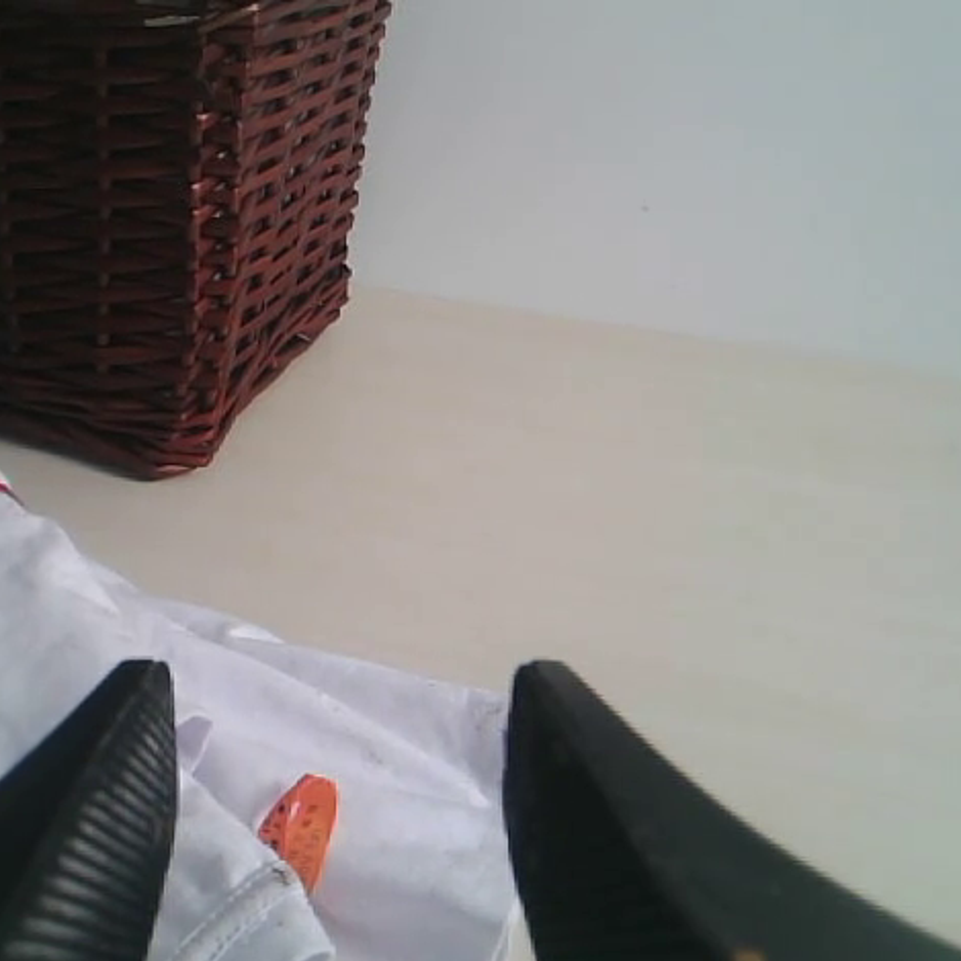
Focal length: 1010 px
how much up/down does the arm need to go, in the gripper's own frame, to face the orange tag straight on
[inches] Leave out the unit. Positive means up.
-5
Relative to the hand, does the orange tag fall on the left or right?
left
How far ahead along the tool axis is the orange tag from the TCP? [inches] Leave out the unit.
6
